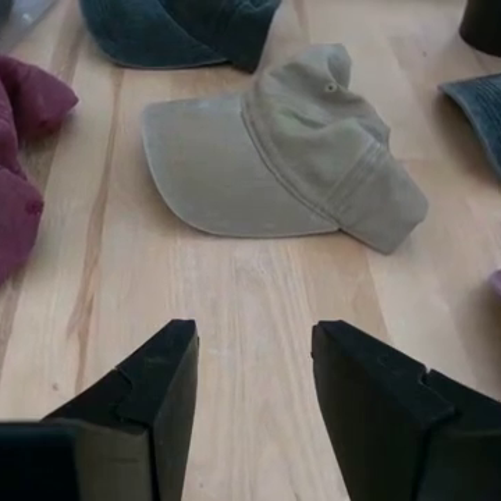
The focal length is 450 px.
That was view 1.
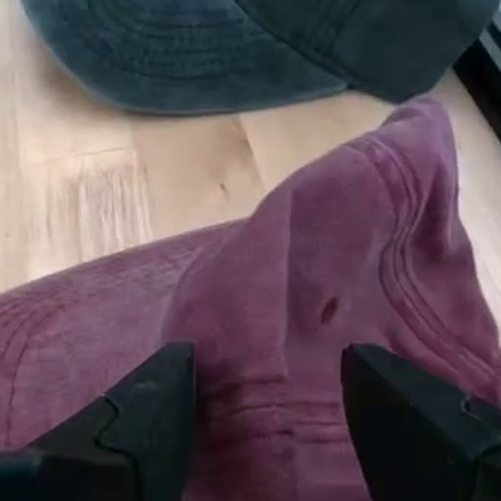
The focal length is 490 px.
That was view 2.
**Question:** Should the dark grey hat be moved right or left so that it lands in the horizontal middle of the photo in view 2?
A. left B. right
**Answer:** B

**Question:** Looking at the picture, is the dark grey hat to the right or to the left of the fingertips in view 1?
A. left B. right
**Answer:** A

